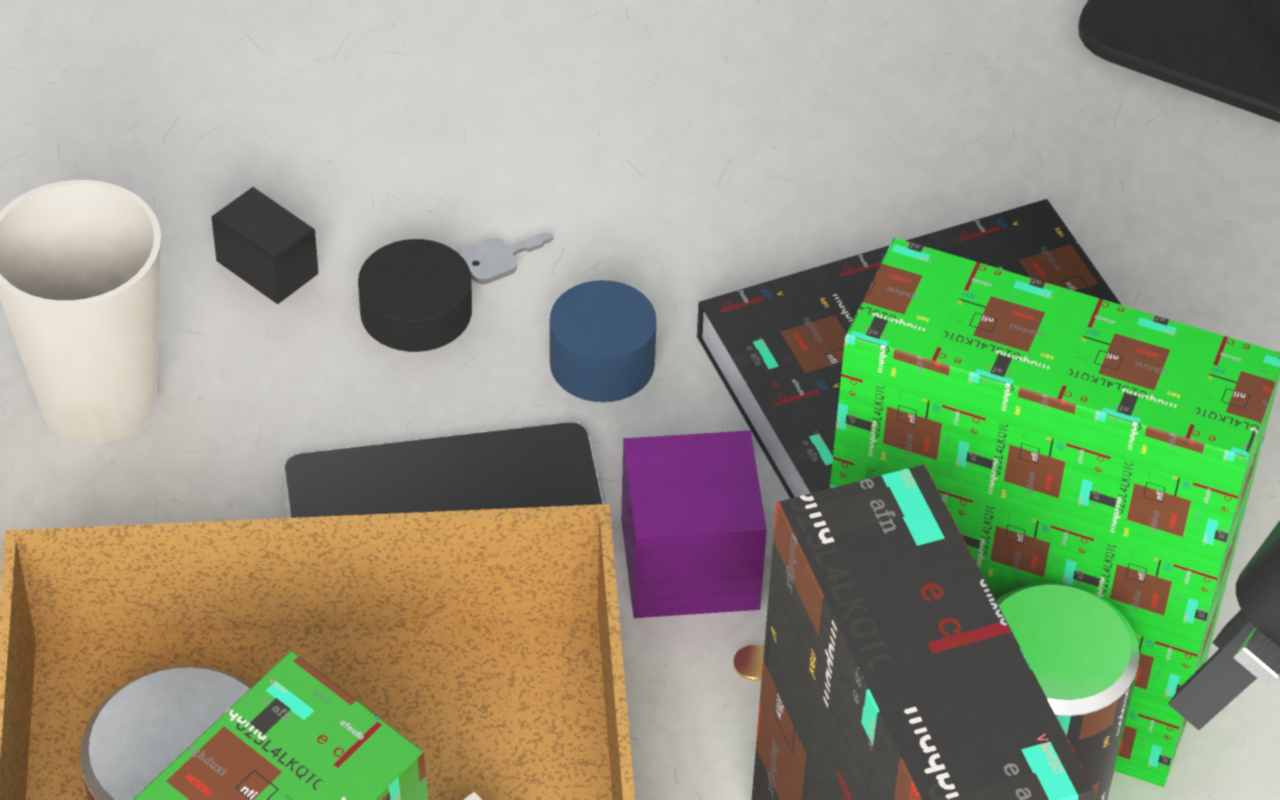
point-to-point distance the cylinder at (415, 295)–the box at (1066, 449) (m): 0.40
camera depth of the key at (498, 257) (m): 1.58
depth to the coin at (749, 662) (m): 1.42
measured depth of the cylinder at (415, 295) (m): 1.54
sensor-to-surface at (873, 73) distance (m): 1.68
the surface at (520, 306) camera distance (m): 1.57
